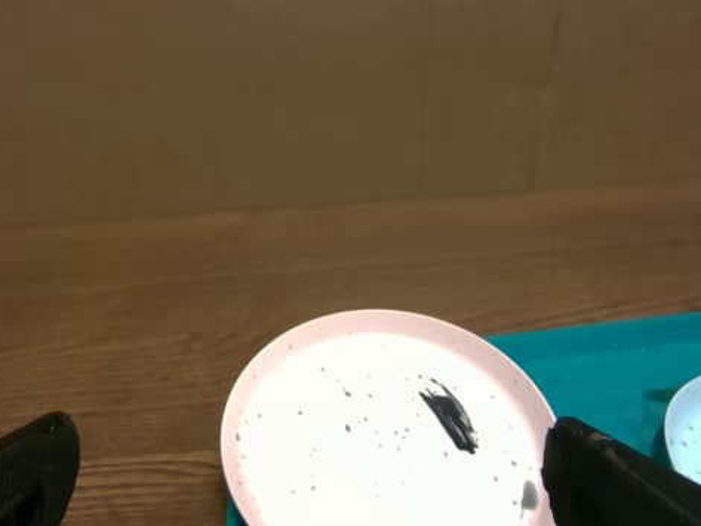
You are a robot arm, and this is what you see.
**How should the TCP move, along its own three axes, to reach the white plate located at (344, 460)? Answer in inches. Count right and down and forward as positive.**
+0.7, +5.5, +4.8

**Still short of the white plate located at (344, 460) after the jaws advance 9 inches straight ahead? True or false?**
false

